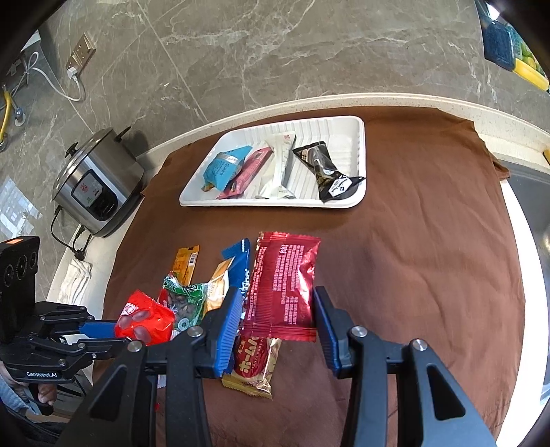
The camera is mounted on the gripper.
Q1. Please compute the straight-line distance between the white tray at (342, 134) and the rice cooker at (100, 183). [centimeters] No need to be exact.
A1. 51 cm

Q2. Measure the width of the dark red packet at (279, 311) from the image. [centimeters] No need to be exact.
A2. 4 cm

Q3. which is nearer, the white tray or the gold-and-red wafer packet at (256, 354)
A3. The gold-and-red wafer packet

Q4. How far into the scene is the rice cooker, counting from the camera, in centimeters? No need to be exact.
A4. 34 cm

